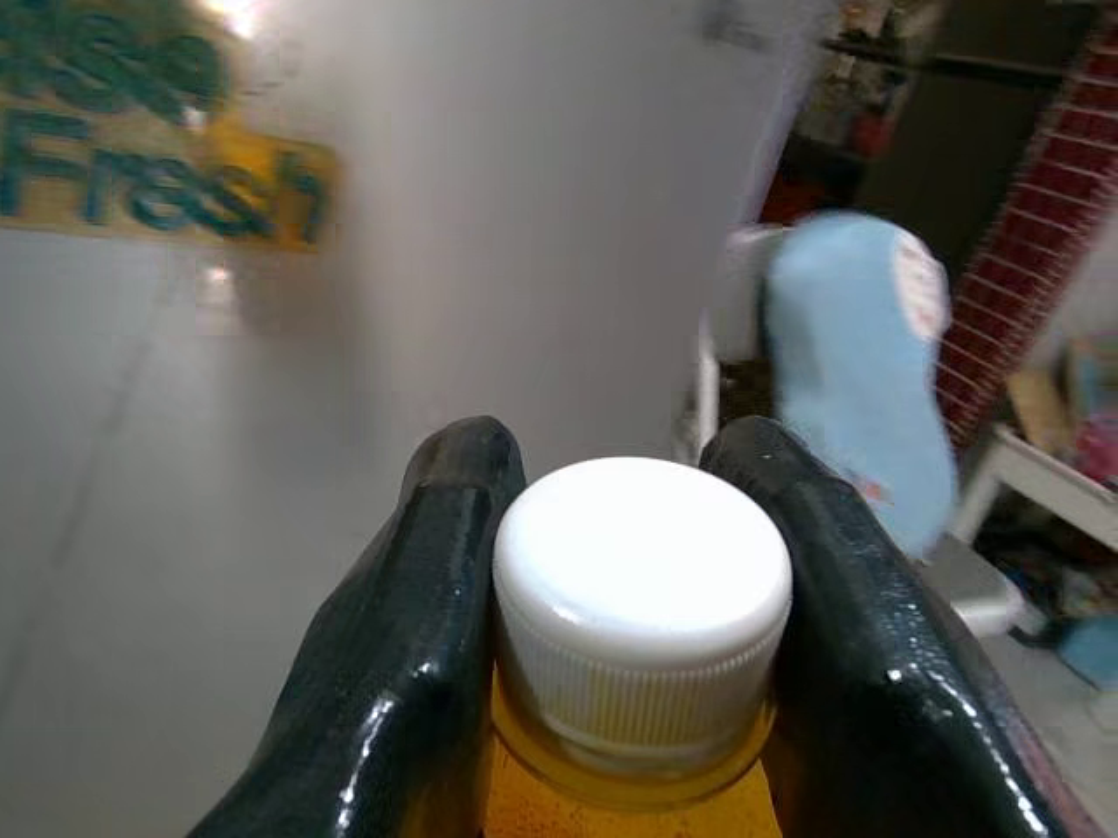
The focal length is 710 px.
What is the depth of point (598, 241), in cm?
36.0
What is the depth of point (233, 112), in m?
0.253
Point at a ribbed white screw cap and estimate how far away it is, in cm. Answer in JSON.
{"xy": [641, 576], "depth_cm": 6.2}
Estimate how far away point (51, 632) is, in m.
0.328
